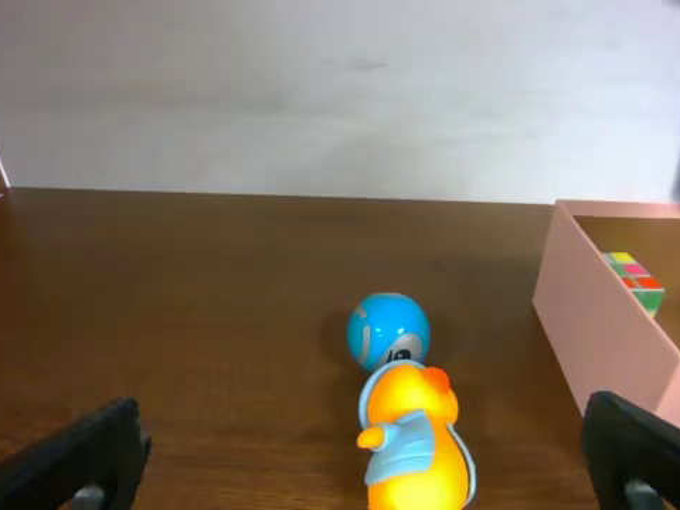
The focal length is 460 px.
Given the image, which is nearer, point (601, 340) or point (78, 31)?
point (601, 340)

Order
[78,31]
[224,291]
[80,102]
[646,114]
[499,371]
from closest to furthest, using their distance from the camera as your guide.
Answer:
[499,371], [224,291], [646,114], [78,31], [80,102]

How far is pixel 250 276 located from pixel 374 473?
0.28 m

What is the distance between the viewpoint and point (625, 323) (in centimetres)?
24.4

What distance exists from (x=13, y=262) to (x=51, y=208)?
14.2cm

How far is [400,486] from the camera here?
220mm

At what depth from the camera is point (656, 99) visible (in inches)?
20.68

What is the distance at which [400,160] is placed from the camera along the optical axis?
606mm

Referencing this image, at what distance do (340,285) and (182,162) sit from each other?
33.2 cm

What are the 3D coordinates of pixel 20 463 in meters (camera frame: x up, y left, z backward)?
(-0.030, 0.046, -0.068)

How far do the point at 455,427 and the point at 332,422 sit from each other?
82 mm

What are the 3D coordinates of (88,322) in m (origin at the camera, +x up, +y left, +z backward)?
(-0.058, 0.217, -0.411)

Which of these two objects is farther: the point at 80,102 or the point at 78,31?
the point at 80,102

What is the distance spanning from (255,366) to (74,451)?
286 millimetres

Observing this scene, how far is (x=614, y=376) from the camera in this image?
0.26m

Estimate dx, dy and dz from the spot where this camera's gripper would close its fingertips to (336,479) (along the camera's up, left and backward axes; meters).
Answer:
(-0.099, 0.007, -0.176)

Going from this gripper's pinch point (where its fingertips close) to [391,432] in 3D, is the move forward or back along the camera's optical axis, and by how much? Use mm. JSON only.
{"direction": "forward", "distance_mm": 143}

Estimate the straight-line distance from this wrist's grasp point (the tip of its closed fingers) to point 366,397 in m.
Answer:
0.19

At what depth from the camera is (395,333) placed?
12.20 inches

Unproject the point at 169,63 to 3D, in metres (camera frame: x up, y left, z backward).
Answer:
(0.239, 0.211, -0.583)

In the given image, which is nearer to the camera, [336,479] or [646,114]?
[336,479]

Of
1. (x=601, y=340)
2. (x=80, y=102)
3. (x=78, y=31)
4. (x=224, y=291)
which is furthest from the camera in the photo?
(x=80, y=102)

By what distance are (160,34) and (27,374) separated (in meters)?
0.41

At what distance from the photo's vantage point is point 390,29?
20.85 inches

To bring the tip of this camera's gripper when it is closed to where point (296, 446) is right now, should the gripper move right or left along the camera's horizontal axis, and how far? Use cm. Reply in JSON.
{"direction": "left", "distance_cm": 3.2}

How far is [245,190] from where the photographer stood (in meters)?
0.66

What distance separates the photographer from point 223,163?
639mm
